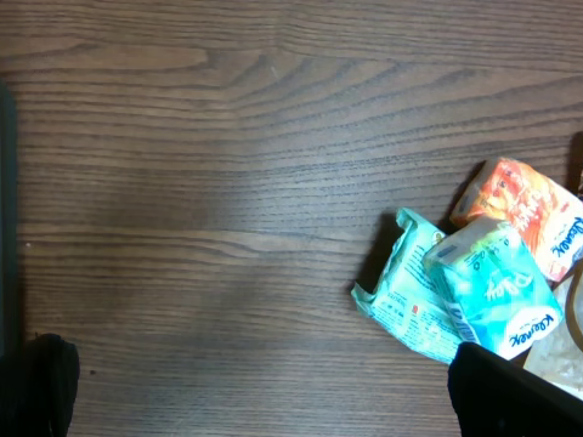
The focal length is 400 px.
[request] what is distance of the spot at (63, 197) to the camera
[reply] 251 mm
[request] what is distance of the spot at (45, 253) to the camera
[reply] 250 mm
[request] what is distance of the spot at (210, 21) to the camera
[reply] 263 mm
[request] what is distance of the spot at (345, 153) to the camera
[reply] 275 mm
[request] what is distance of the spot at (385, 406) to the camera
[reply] 279 mm
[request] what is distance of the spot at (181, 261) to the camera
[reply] 261 mm
